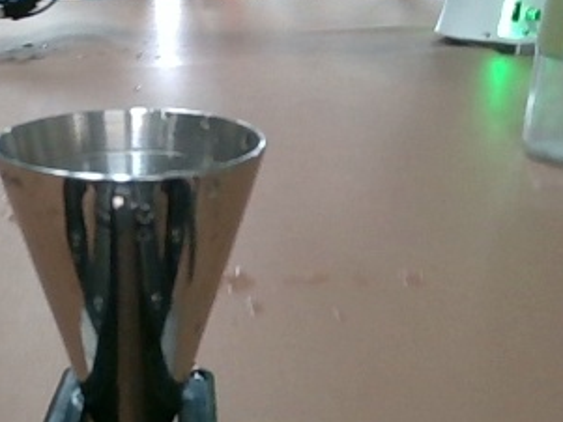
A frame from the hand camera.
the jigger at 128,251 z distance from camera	4.4 inches.
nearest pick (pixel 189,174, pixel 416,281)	Pixel 189,174.
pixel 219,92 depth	31.0 inches.
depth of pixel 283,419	11.8 inches.
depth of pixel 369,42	42.5 inches.
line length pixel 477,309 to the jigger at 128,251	12.0 inches.
